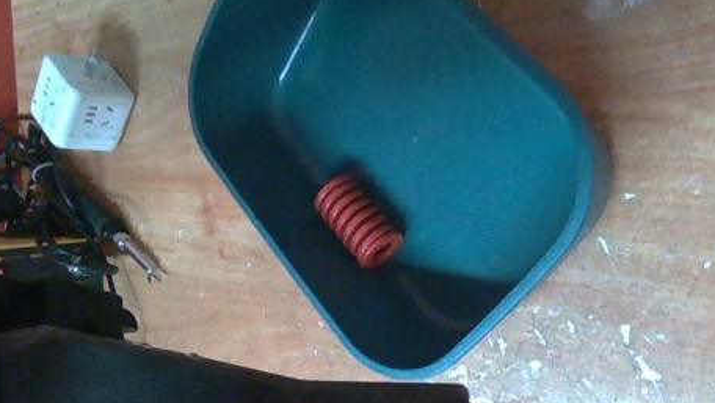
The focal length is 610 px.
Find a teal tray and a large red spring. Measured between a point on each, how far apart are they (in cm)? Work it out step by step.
Teal tray: pixel (342, 61), depth ≈ 37.6 cm
Large red spring: pixel (356, 221), depth ≈ 35.1 cm
Difference in the image plane ≈ 10.2 cm
Depth difference = 37.6 - 35.1 = 2.5 cm
Distance = √(difference in the image plane² + depth difference²) = √(10.2² + 2.5²) = 10.5 cm
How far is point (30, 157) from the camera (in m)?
0.606
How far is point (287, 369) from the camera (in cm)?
44.4
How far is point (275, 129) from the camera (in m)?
0.409
